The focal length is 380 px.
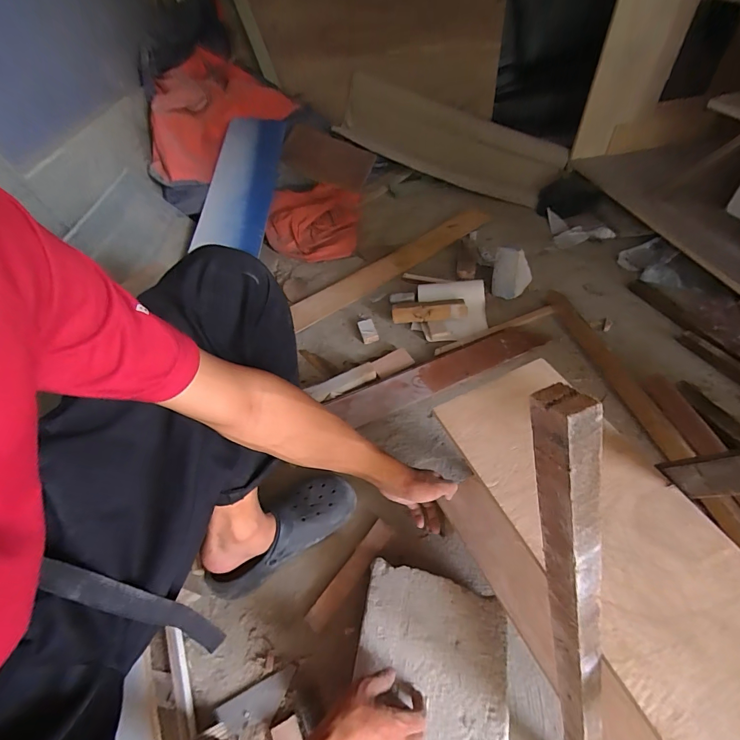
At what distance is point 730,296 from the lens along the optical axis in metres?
0.967

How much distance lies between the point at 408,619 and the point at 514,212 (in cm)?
124.2

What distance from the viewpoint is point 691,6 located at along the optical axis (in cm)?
117.6

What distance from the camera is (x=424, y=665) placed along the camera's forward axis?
511 millimetres

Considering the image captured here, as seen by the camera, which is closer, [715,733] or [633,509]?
[715,733]

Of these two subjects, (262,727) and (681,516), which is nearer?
(681,516)

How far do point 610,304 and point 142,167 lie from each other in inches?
58.38

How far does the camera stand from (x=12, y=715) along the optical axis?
29.7cm

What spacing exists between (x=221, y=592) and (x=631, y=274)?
1.254m

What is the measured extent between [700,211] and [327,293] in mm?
1130

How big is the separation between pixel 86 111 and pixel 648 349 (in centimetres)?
166.4

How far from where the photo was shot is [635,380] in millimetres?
834

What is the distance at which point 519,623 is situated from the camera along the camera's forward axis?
1.573 feet

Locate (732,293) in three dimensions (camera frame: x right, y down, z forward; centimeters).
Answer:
(91.9, -19.4, 96.8)

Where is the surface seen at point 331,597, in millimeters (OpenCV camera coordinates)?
(-63, 370, 623)

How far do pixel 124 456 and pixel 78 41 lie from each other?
1341mm

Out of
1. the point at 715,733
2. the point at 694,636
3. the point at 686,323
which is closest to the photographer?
the point at 715,733

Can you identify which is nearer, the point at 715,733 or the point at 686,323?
the point at 715,733

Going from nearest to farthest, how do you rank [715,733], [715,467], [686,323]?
[715,733]
[715,467]
[686,323]

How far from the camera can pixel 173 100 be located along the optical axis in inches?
50.62

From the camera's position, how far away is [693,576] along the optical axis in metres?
0.316

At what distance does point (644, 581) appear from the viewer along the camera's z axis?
1.040 feet

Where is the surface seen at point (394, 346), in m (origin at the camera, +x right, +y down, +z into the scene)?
(0.061, -0.059, 0.965)
